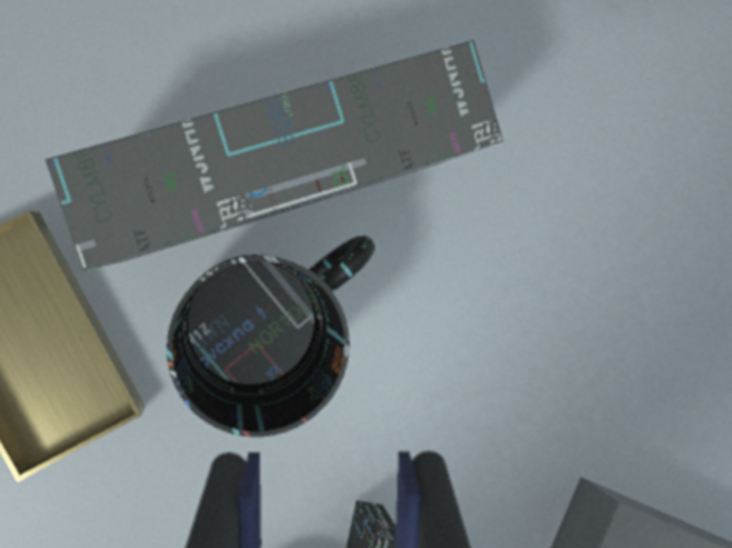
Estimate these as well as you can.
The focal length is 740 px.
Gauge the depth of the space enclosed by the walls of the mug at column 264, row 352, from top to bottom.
Approx. 9.7 centimetres
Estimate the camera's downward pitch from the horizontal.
Approx. 79 degrees
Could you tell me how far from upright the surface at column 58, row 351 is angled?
Approx. 90 degrees
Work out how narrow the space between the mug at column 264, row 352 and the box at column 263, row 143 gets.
Approx. 1.4 centimetres
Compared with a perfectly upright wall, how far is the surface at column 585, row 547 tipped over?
Approx. 0 degrees
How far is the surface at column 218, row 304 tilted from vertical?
Approx. 90 degrees
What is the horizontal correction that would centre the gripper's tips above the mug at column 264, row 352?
Approx. 0.3 centimetres
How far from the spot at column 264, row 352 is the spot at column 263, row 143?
Approx. 14.8 centimetres
